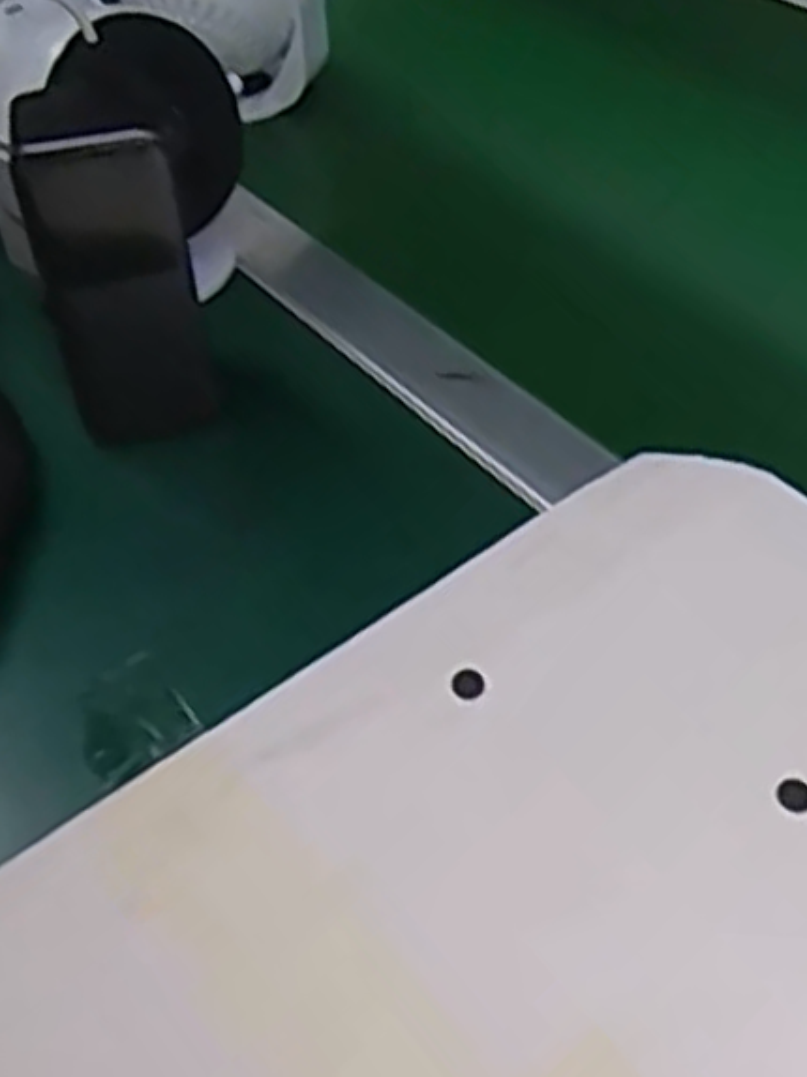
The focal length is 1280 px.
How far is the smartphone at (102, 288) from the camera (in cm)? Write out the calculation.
Opposite edges: (84, 137), (152, 442)
Real span across the line of sight ≈ 11.4 cm
Span in the image = √((152 − 84)² + (442 − 137)²) = 312 px
Distance from the camera = focal length × real span ÷ span in the image = 1280 × 11.4 ÷ 312 = 46.8 cm
